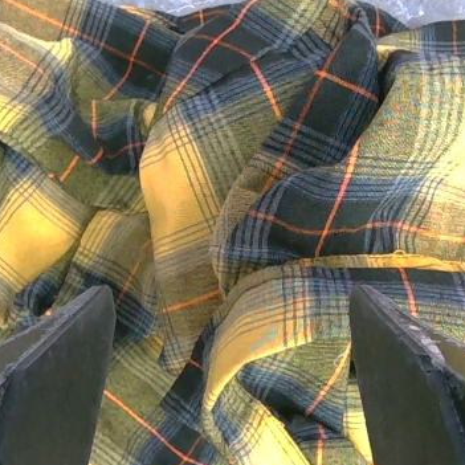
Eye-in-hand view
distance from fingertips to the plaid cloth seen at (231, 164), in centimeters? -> 9.2
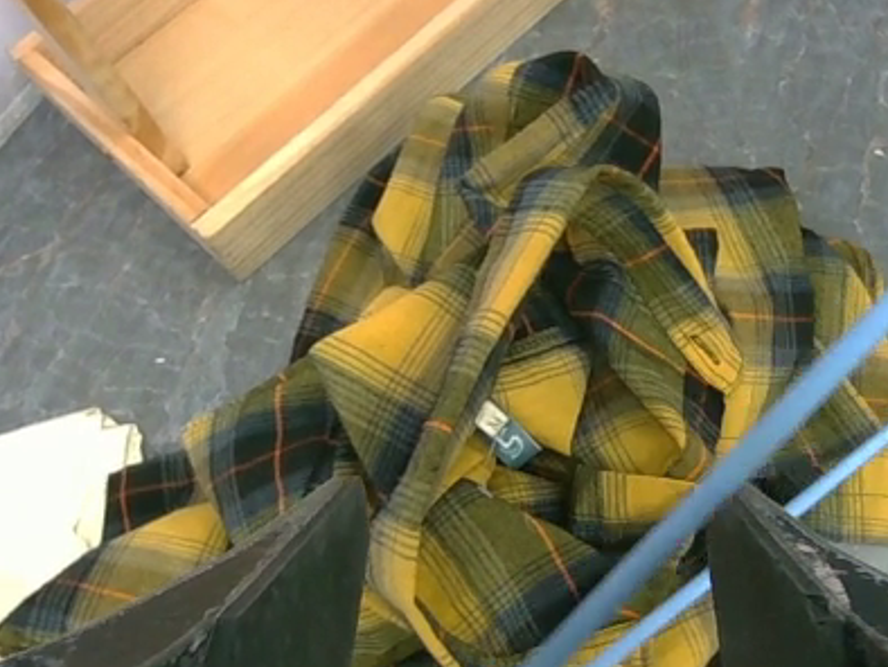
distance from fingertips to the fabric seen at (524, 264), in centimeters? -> 18.3
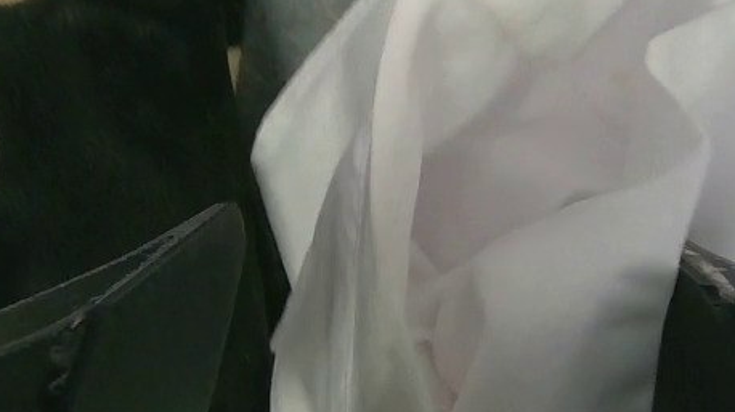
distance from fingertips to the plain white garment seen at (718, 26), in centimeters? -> 9.9
